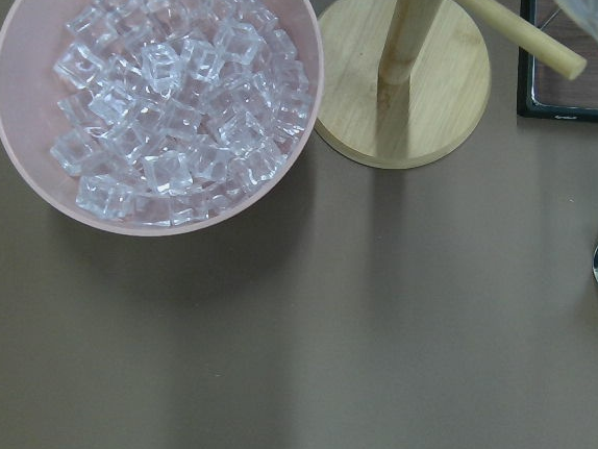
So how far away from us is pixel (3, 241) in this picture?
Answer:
Its depth is about 379 millimeters.
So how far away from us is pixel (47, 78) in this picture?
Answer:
Its depth is about 329 millimeters.
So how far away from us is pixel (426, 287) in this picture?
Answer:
Its depth is about 365 millimeters.
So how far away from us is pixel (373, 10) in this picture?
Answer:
Its depth is about 378 millimeters.
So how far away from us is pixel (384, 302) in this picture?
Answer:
Its depth is about 365 millimeters.
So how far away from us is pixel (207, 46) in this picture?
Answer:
Its depth is about 329 millimeters.
